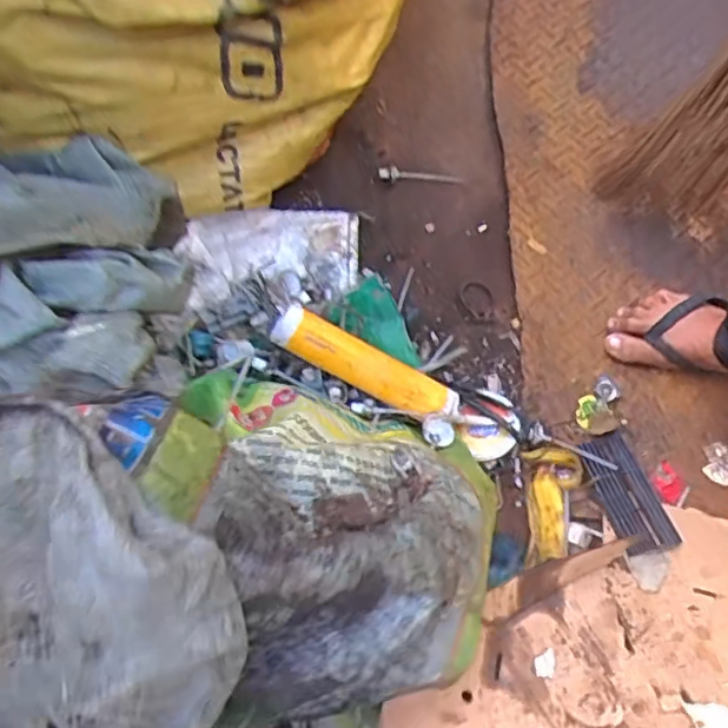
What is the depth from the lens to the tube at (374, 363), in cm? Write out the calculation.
Edges: (279, 316), (456, 414)
Actual size across the line of sight ~ 22.5 cm
Size in the image = sqrt((456 - 279)**2 + (414 - 316)**2) = 202 px
Focal length ~ 700 px
Distance = focal length * actual size / size in the image = 700 * 22.5 / 202 = 78.0 cm
